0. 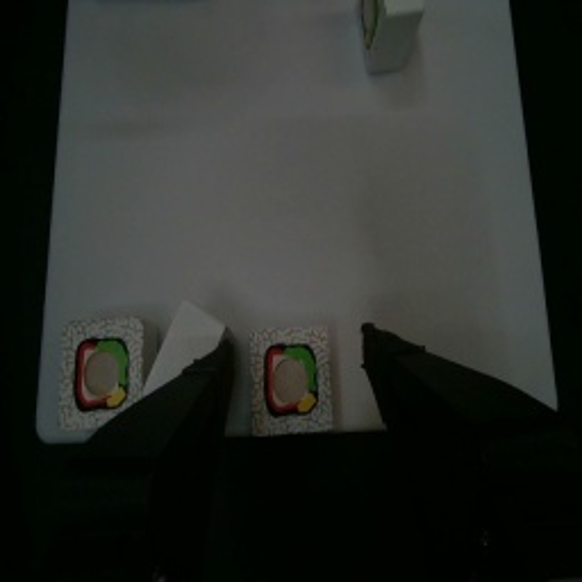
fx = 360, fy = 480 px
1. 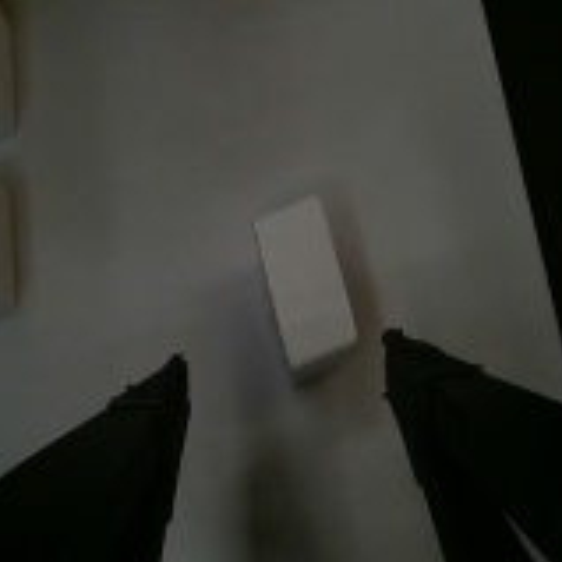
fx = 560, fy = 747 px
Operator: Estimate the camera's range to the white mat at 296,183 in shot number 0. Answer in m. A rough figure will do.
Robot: About 0.14 metres.
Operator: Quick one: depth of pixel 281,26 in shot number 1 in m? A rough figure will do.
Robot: The camera is 0.20 metres from pixel 281,26 in shot number 1.
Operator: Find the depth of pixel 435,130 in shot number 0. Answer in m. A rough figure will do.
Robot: Roughly 0.15 metres.
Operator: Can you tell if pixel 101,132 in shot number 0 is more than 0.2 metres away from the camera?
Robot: nope
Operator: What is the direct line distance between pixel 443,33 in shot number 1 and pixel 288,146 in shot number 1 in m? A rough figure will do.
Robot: About 0.06 metres, straight-line.
